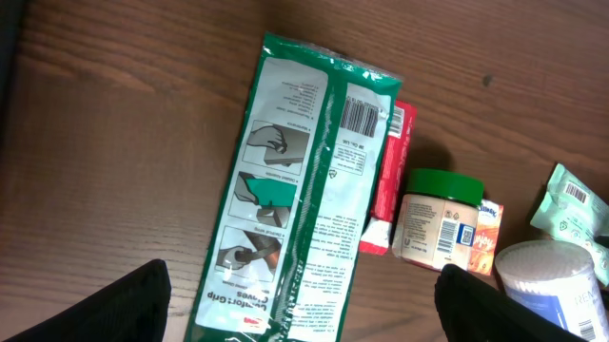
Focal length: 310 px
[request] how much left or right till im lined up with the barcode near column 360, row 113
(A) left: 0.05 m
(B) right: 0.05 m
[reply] (B)
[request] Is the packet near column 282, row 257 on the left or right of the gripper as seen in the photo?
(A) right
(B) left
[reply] (B)
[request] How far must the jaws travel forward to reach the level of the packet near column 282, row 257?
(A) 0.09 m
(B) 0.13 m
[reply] (B)
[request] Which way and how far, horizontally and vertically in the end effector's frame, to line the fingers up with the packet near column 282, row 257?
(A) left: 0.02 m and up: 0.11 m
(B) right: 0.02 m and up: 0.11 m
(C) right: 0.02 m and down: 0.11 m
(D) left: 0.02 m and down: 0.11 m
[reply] (D)
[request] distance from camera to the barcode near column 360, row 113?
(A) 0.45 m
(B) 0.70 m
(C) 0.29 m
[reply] (C)
